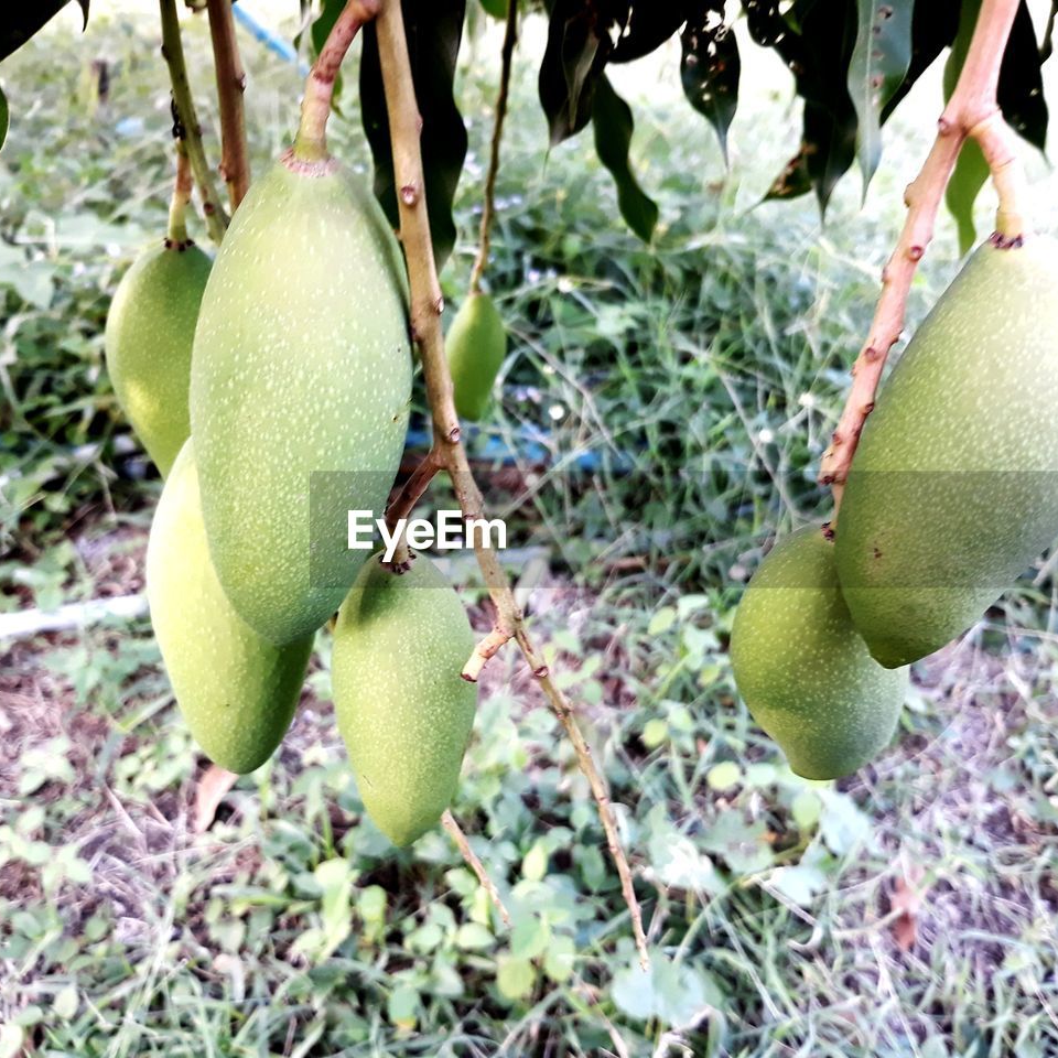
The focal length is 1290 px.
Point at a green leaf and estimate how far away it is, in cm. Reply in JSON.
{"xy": [618, 159], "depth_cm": 51.7}
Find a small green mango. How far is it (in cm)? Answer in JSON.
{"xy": [299, 392], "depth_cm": 30.4}
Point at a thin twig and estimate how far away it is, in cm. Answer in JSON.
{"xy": [475, 865], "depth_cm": 41.2}
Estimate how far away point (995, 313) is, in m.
0.312
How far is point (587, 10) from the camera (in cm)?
40.7
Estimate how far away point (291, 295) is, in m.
0.304
